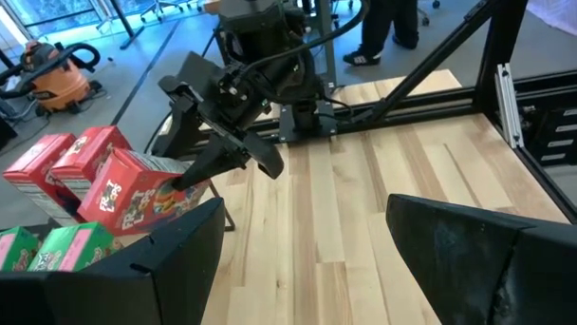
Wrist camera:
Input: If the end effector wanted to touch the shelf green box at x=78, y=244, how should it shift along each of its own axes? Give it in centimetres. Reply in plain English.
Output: Move the gripper 16.5 cm to the left, 9.0 cm down and 10.3 cm forward.
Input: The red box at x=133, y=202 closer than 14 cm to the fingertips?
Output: no
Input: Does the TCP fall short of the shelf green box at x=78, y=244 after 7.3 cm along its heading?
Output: yes
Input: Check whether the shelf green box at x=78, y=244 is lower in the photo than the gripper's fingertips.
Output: Yes.
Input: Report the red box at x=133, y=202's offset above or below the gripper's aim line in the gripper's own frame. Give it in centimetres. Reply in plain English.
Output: The up/down move of the end effector in its own frame that lines it up with the red box at x=133, y=202 is 8.4 cm down.
